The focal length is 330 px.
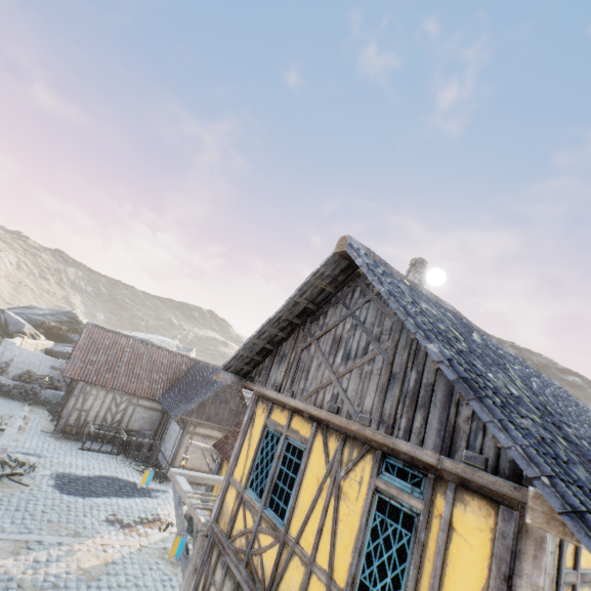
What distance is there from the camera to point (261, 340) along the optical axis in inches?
285

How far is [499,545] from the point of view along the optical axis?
3230 millimetres

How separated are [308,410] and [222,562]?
356cm

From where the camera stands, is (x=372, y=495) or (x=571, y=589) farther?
(x=372, y=495)

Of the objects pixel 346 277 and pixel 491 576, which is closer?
pixel 491 576

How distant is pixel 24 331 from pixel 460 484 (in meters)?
37.4

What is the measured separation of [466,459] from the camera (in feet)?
11.5

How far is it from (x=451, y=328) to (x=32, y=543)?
12.3 meters

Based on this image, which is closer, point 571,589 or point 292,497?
point 571,589

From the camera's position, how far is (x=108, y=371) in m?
19.3

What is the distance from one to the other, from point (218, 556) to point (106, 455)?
13769mm

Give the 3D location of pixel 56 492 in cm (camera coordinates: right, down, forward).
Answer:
(-883, 730, 1186)

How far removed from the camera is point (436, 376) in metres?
4.18

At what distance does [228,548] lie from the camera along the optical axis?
6228 millimetres

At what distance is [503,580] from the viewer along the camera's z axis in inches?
122

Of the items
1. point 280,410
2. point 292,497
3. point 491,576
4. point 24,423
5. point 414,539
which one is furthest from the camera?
point 24,423

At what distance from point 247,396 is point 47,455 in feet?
71.6

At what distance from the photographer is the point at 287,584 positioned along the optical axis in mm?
4942

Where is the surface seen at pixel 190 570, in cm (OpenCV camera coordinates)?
(-228, 592, 702)

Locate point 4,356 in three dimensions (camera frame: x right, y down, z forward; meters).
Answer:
(-19.53, 4.18, 21.31)

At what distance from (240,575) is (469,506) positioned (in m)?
4.45

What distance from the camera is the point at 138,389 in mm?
19753

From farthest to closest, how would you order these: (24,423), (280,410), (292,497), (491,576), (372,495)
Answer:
(24,423) → (280,410) → (292,497) → (372,495) → (491,576)
